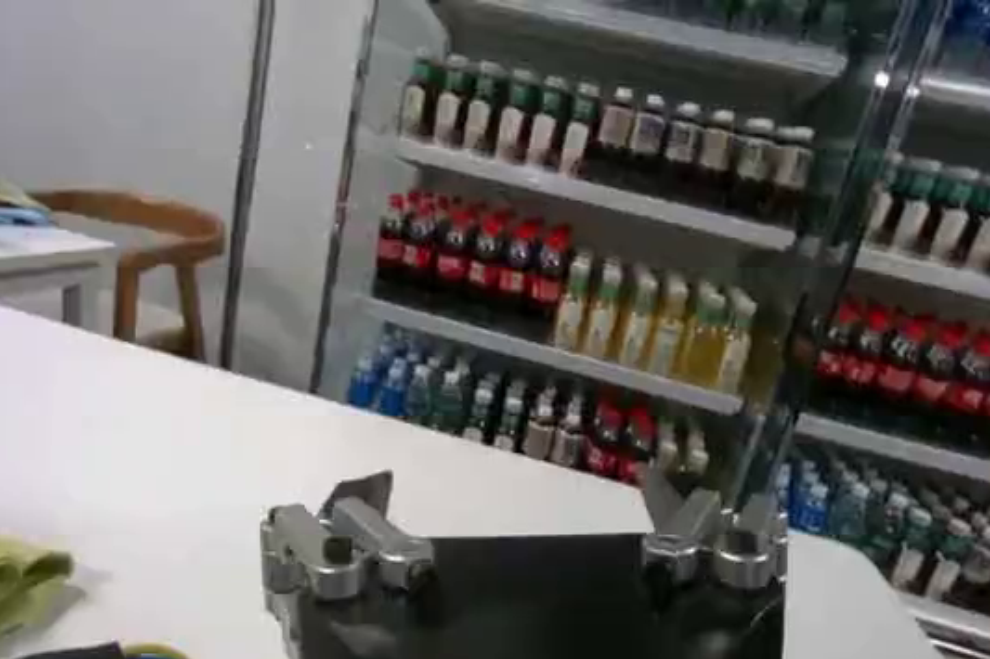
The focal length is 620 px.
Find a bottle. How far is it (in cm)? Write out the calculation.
Location: (574, 147)
Edge pixels: (568, 175), (591, 81)
Size in the image = sqrt((591 - 568)**2 + (175 - 81)**2) = 97 px
Physical size ~ 19.2 cm
Distance = focal length * physical size / size in the image = 620 * 19.2 / 97 = 122.7 cm
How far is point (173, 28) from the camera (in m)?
1.945
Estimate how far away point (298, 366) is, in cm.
214.8
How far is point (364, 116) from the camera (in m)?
1.244
